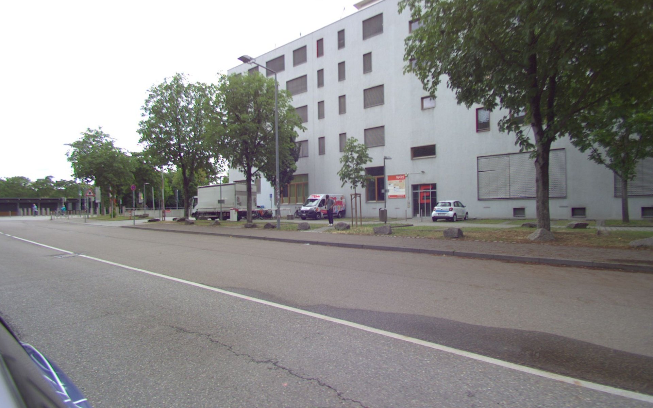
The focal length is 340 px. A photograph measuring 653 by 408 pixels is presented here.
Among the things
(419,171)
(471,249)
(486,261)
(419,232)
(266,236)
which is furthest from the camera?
(419,171)

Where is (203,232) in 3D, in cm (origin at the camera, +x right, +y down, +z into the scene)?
(-610, 151, 1755)

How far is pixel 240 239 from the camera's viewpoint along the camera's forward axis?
577 inches

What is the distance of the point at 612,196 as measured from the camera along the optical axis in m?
22.1

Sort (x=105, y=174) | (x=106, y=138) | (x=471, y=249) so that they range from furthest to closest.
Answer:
(x=106, y=138)
(x=105, y=174)
(x=471, y=249)

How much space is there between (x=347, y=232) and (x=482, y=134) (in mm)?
18072

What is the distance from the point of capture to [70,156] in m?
42.2

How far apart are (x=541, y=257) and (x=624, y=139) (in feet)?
50.6

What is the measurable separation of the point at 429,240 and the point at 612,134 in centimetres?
1407

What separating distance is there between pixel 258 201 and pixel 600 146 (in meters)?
34.5

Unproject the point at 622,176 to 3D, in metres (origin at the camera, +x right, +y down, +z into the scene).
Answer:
(19.42, -1.64, 21.87)

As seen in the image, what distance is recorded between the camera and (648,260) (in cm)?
699

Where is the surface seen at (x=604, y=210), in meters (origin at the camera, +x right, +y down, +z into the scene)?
(18.67, 0.50, 22.39)

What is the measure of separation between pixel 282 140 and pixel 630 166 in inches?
793

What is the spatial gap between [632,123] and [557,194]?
743 centimetres

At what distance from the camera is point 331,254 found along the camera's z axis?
31.6 feet

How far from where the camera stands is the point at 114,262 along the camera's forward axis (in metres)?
9.16

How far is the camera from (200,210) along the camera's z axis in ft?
113

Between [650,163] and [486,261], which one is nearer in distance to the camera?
[486,261]

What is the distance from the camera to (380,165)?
32923mm

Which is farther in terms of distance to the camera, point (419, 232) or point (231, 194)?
point (231, 194)

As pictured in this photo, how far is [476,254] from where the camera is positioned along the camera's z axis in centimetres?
890

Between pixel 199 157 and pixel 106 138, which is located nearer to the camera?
pixel 199 157
